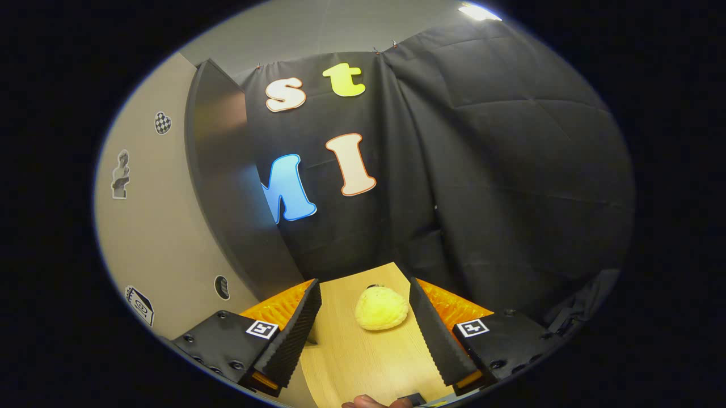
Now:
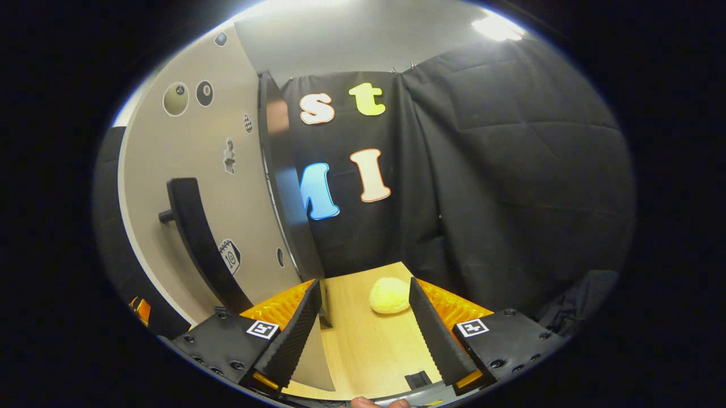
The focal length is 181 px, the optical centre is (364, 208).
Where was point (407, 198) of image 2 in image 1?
[396, 188]
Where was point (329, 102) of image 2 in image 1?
[299, 86]
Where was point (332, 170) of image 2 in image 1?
[304, 161]
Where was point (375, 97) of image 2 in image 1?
[353, 77]
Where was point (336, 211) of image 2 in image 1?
[312, 209]
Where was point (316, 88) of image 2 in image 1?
[285, 73]
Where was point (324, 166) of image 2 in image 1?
[295, 158]
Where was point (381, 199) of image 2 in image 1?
[365, 191]
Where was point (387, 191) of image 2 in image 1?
[372, 182]
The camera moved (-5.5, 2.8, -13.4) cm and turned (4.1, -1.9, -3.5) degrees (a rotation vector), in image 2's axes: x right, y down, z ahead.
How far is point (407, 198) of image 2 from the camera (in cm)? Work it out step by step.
In image 1: (396, 188)
Lens distortion: small
With the camera's turn undone = (396, 188) rotated by (-4.1, 1.9, 3.5) degrees = (403, 203)
Shift in y = 203 − 198 = 5 px, too small to triangulate
Depth ≈ 98.5 cm
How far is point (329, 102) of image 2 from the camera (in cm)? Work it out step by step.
In image 1: (299, 86)
Lens distortion: too large to triangulate
Depth ≈ 86.0 cm
